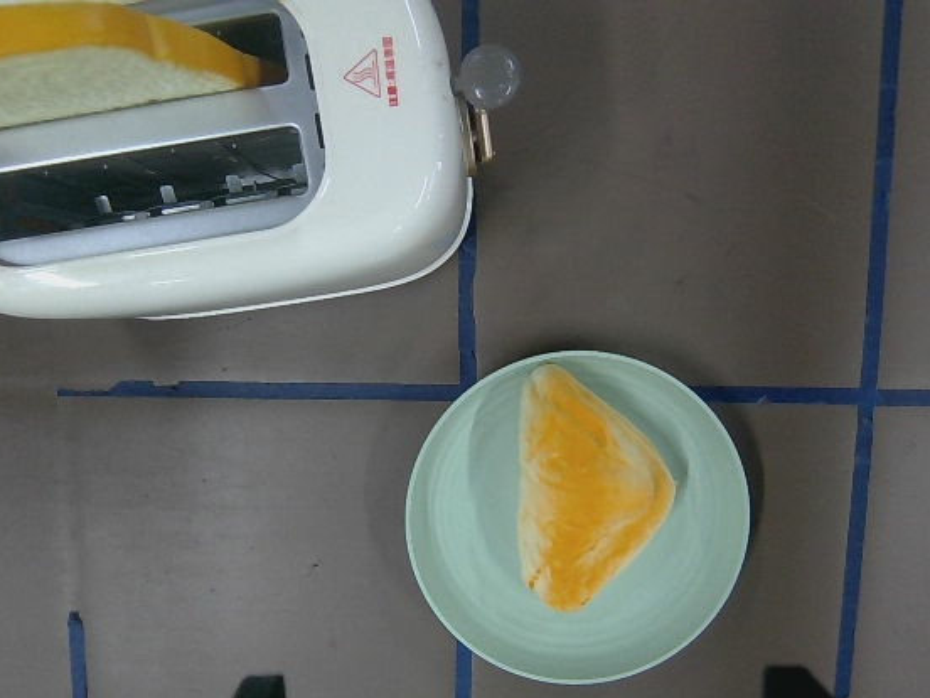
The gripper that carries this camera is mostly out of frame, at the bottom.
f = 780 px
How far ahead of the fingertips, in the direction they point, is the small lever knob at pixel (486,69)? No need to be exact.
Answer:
6 in
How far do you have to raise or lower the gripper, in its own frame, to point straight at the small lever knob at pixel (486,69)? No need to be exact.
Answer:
up 7 in
